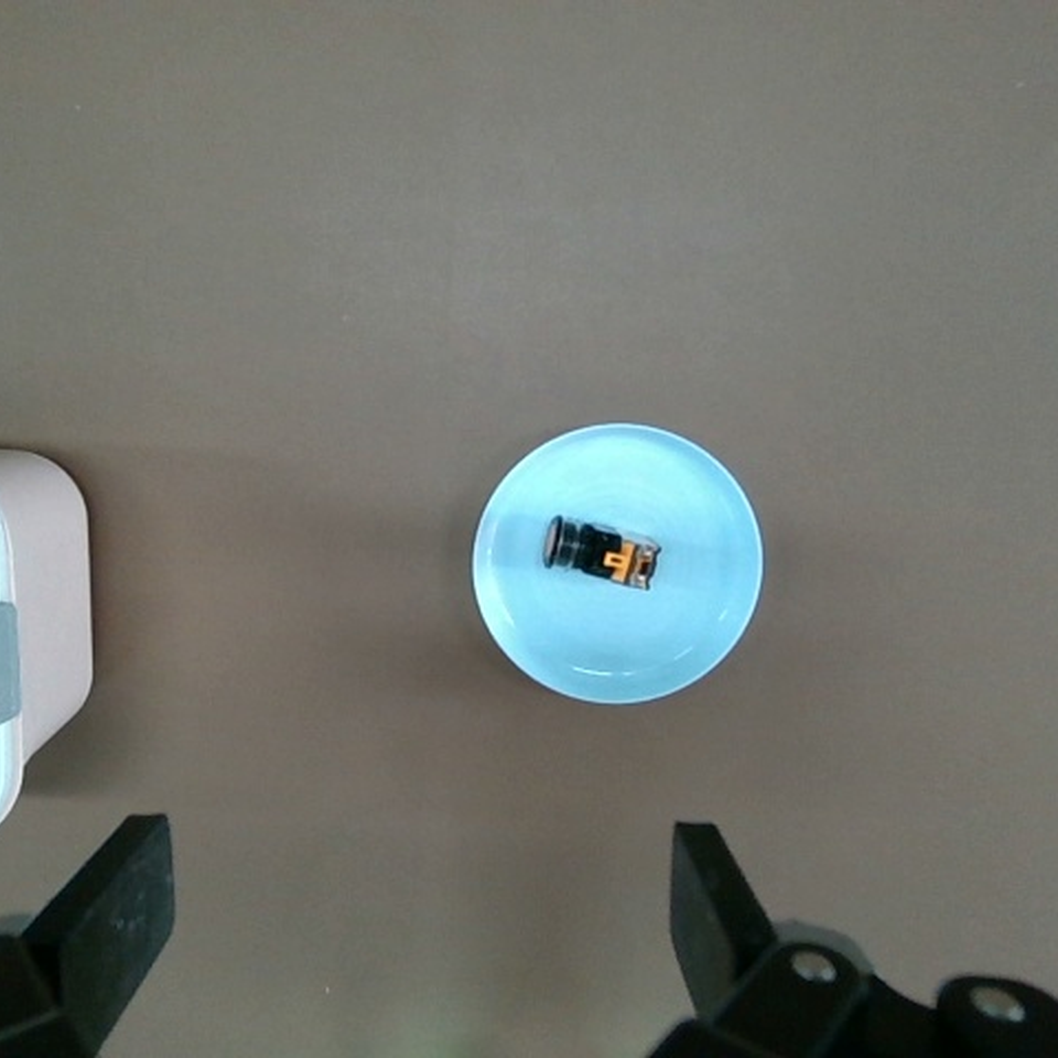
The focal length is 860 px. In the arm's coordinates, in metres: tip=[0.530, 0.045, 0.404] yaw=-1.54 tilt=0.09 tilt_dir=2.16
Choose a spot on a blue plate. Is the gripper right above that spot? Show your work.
Blue plate: pixel (600, 640)
Going straight down, the gripper lands at: (511, 523)
Offset right in the picture ≈ 0.060 m
Offset up in the picture ≈ -0.078 m
Picture right, in the arm's axes = (cos(yaw), sin(yaw)) = (cos(-1.54), sin(-1.54)) = (0.031, -1.000)
Picture up, in the arm's axes = (-sin(yaw), cos(yaw)) = (1.000, 0.031)
Move = offset right * picture right + offset up * picture up = 0.060 * (0.031, -1.000) + (-0.078) * (1.000, 0.031) = (-0.076, -0.062) m
Goal = tip + move = (0.530, 0.045) + (-0.076, -0.062) = (0.454, -0.017) m
Length of the move = sqrt((-0.076)^2 + (-0.062)^2) = 0.098 m
Lined up (within 0.02 m)? 0.098 >= 0.02, so no
